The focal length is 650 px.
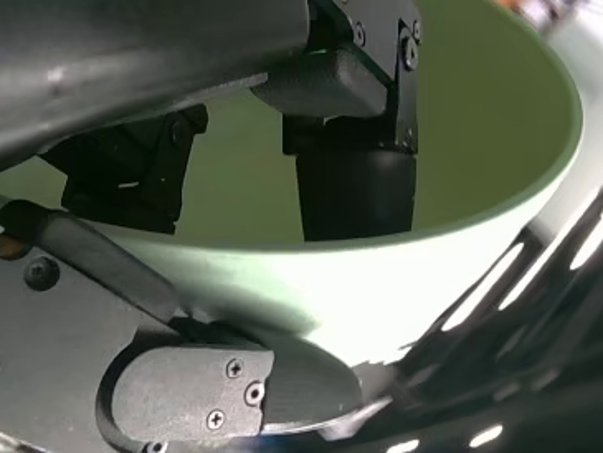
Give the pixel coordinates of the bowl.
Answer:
(511, 149)

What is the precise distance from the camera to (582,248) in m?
5.85

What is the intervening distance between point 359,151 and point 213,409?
0.201 feet

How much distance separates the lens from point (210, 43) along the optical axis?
0.08 m

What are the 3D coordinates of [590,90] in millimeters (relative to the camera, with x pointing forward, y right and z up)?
(1376, 628, 296)

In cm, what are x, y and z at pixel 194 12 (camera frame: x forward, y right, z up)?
(8.0, -1.3, 2.6)

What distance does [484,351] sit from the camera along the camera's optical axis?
19.990ft

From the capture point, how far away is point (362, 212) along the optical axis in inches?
5.48

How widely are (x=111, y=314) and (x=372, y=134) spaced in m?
0.07

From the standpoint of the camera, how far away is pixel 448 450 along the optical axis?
6.02 m

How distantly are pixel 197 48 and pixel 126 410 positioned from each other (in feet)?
0.18

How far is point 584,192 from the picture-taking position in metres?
1.30

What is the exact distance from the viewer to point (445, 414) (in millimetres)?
6081

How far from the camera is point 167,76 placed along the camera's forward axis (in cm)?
7.8
